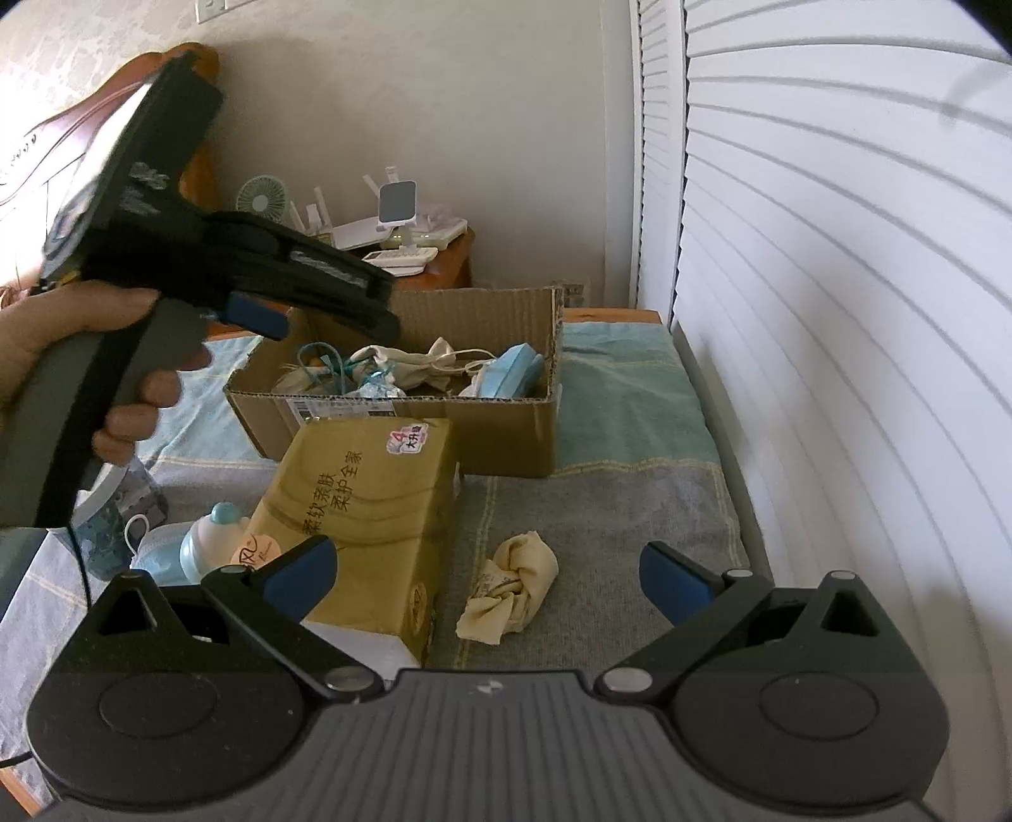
[request] I'd like to know the width of the cream knotted cloth at (514, 580). Use cm.
[reply] 3.3
[request] Which would the camera see as farther away: the cream knotted cloth at (514, 580) or the cardboard box at (507, 437)?
[reply] cardboard box
